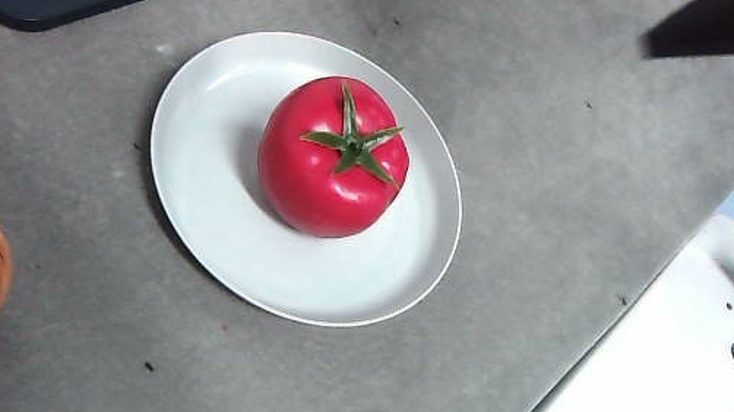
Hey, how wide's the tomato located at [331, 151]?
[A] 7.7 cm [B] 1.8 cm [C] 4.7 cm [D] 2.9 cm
A
